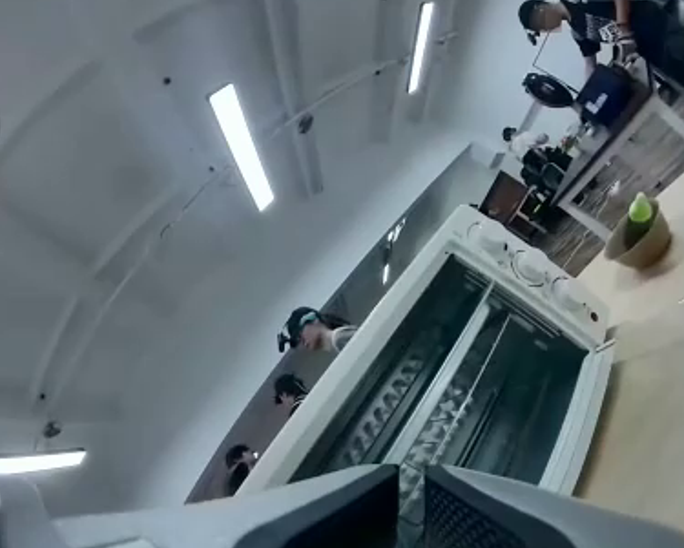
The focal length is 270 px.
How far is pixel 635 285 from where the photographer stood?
251 mm

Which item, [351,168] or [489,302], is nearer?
[489,302]

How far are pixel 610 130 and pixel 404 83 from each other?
12.202 ft

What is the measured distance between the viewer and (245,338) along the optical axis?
3424 mm

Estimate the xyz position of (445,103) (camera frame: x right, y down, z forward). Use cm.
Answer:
(168.3, -314.7, 450.7)

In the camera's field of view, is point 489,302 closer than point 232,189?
Yes

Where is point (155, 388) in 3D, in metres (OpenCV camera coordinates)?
(-2.436, 1.304, 3.150)

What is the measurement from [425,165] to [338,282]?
259.8cm

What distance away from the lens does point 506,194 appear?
4.705m

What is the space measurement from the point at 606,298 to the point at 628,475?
0.304 metres

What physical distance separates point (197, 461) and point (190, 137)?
3510mm

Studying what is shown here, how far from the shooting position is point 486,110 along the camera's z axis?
4.068 meters

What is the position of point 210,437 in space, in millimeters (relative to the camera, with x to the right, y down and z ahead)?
(-1689, 1863, 2945)

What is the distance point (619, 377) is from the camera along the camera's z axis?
190 mm

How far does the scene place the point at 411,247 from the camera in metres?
5.028

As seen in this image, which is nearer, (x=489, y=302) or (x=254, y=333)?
(x=489, y=302)

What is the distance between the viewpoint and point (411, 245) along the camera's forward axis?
198.13 inches

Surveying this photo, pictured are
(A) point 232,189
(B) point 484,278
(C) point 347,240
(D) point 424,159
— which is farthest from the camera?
(D) point 424,159

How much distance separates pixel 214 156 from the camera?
9.686 feet

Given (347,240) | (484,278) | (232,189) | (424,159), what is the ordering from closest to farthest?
(484,278) < (232,189) < (347,240) < (424,159)

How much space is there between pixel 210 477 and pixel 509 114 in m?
6.854

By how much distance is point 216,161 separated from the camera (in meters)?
3.003

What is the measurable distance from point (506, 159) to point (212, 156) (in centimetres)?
465.1
